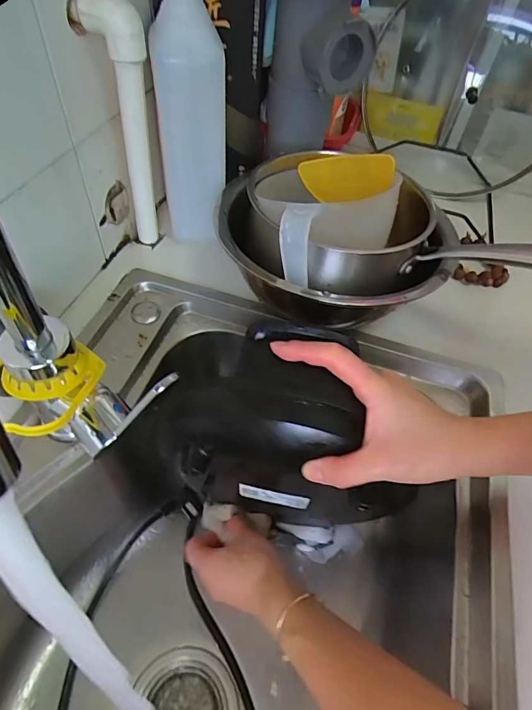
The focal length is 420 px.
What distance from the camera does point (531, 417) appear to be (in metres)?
0.312

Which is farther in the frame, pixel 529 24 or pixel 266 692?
pixel 529 24

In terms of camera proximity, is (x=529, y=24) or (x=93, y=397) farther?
(x=529, y=24)

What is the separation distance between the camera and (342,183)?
485mm

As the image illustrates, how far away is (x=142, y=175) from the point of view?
48.8 cm

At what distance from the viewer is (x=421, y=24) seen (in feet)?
1.871

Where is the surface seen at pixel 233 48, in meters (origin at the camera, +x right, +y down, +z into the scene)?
(-0.037, -0.347, 0.469)

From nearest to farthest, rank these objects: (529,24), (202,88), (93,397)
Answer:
(93,397), (202,88), (529,24)

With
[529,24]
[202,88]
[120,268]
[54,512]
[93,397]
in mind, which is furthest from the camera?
[529,24]

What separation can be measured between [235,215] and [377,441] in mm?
342

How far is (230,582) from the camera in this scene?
0.375m

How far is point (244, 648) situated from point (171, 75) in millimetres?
580

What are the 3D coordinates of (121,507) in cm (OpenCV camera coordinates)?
(-16.3, 17.1, 48.5)

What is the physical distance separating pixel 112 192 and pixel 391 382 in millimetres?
380

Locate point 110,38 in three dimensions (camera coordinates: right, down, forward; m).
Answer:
(-0.135, -0.275, 0.359)

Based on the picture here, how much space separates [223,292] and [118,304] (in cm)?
11.8

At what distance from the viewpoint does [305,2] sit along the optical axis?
38.6cm

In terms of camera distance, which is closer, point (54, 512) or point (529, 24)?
point (54, 512)

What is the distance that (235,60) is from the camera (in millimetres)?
476

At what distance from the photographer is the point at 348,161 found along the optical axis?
0.464 metres

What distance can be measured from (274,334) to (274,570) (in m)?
0.197

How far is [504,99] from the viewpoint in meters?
0.596

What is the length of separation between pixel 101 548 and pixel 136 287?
0.967 feet
